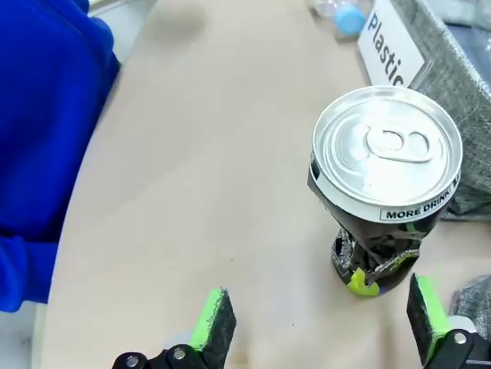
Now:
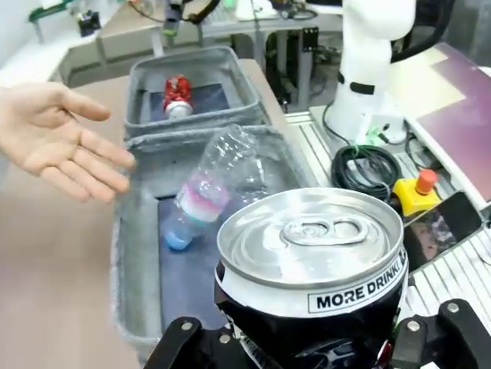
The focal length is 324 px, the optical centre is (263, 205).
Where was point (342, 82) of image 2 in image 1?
out of view
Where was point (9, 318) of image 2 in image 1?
[182, 150]
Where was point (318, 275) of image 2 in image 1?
moved
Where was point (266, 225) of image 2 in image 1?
moved
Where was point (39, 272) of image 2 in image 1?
[234, 90]
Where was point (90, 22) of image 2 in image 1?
out of view
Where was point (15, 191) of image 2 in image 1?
[176, 19]
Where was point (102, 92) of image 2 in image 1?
out of view
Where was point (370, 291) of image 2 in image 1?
moved
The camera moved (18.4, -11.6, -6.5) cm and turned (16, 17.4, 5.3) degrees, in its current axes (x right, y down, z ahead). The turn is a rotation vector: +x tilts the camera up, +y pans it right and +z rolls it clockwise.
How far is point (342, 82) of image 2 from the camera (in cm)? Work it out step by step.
In image 1: out of view, so can't triangulate
Estimated depth ~ 68.8 cm
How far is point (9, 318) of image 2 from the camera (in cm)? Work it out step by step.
In image 1: (182, 150)
Lens distortion: too large to triangulate
Estimated depth ~ 32.3 cm
